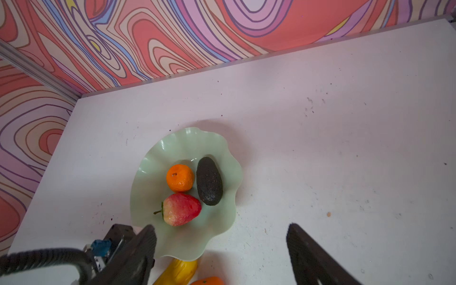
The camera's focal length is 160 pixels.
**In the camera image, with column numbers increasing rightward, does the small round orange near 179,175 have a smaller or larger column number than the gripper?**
Smaller.

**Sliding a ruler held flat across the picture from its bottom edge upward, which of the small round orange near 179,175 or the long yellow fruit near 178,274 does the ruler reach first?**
The long yellow fruit.

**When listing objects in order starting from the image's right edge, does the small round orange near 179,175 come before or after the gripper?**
After.

